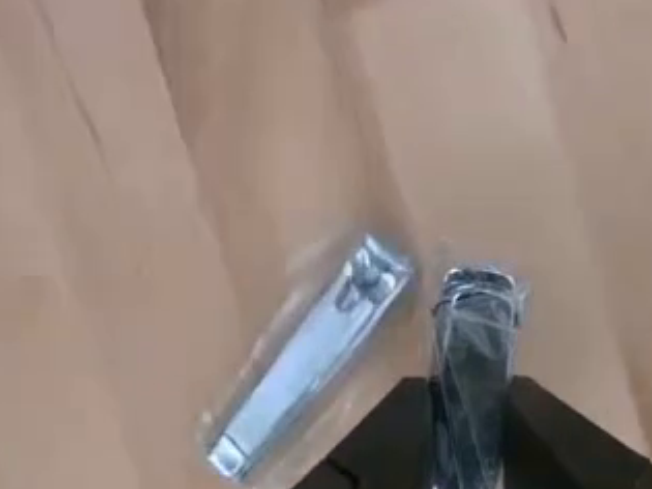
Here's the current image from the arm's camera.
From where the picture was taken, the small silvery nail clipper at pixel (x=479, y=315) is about 9.6 cm away.
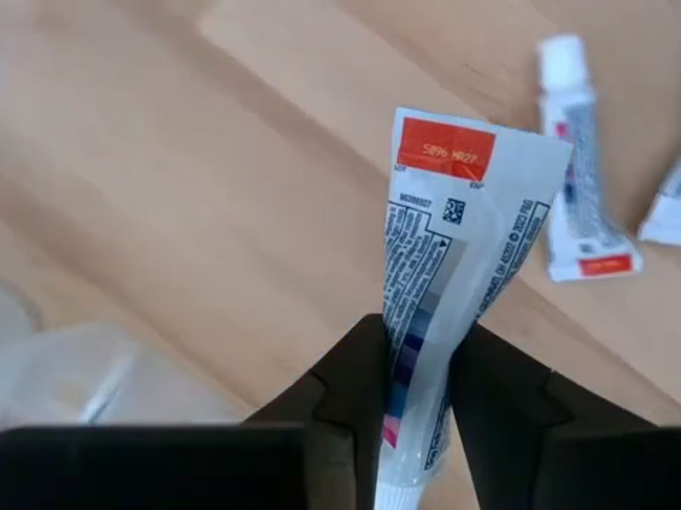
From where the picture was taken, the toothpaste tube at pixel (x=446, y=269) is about 8.8 cm away.
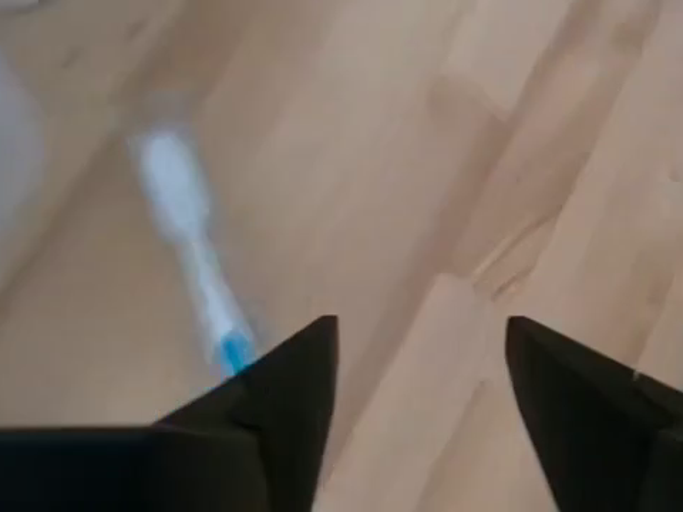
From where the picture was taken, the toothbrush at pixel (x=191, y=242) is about 17.0 cm away.
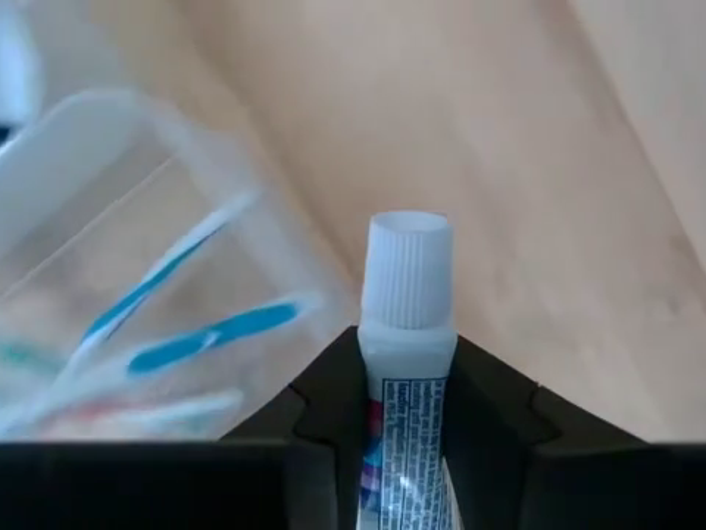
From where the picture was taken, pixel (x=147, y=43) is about 20.6 cm away.
